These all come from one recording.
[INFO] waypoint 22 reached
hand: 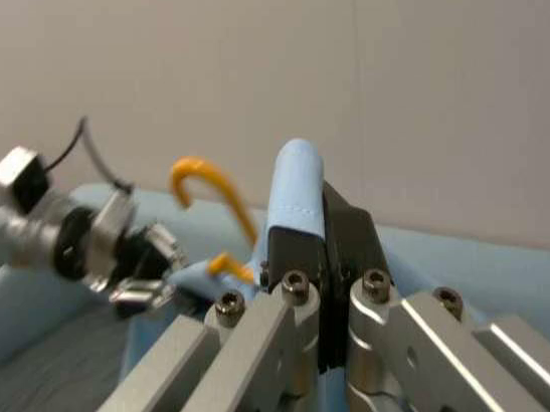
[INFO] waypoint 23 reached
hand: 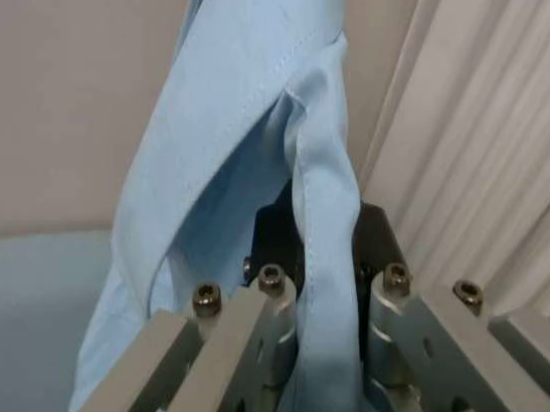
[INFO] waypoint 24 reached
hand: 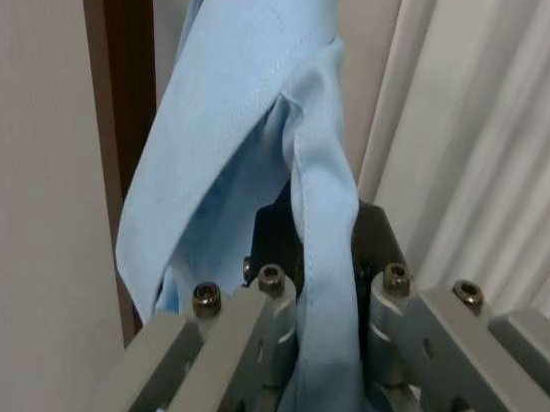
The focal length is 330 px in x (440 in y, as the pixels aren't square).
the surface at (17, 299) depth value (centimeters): 35.2
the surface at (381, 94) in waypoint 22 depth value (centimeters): 63.6
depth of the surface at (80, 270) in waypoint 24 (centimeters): 38.1
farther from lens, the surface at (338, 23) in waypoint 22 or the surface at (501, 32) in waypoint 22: surface at (338, 23) in waypoint 22
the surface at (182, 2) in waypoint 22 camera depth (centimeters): 84.9
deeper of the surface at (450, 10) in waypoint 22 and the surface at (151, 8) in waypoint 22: surface at (151, 8) in waypoint 22
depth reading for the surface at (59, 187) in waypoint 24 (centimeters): 33.6
